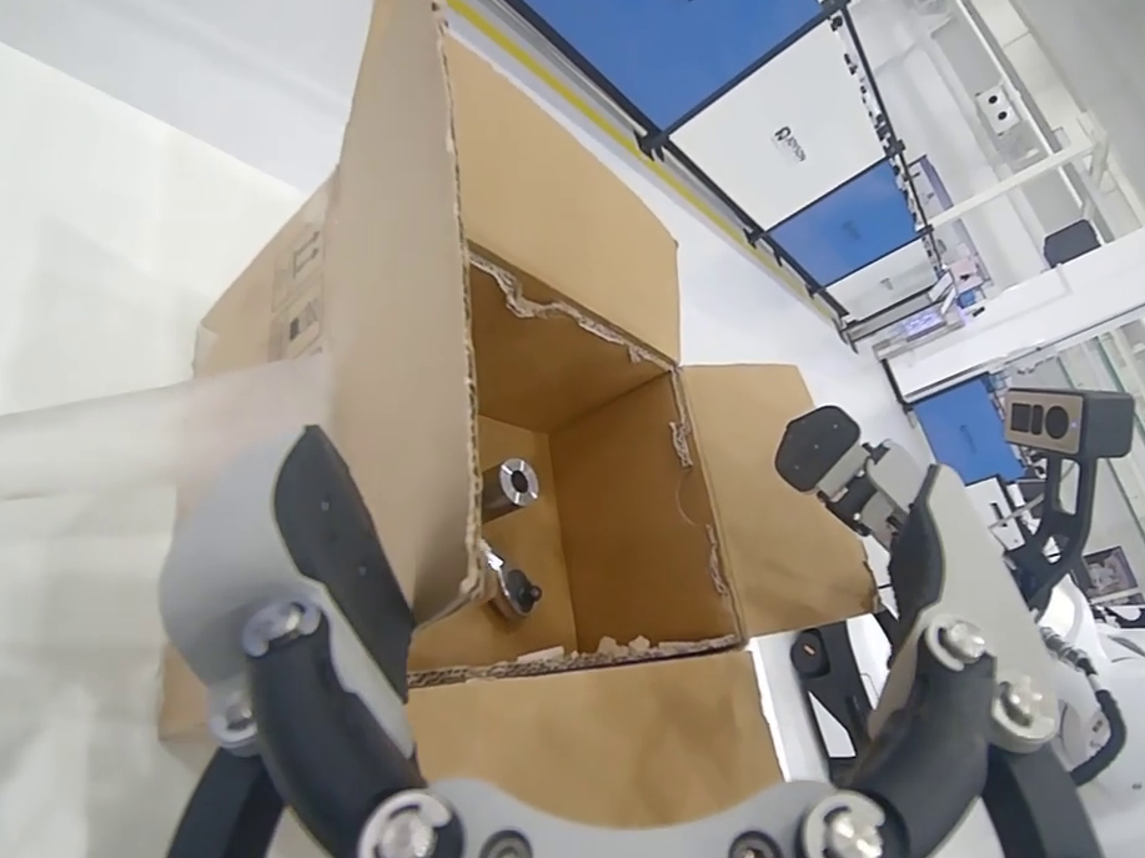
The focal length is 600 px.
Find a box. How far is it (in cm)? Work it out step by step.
Position in the image: (487, 291)
Edges: (300, 210), (775, 760)
Size in the image = sqrt((775 - 300)^2 + (760 - 210)^2) = 727 px
True size ≈ 43.1 cm
Depth = focal length * true size / size in the image = 600 * 43.1 / 727 = 35.6 cm
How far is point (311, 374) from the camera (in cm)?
23.5
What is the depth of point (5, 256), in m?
0.29
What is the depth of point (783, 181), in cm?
378.1
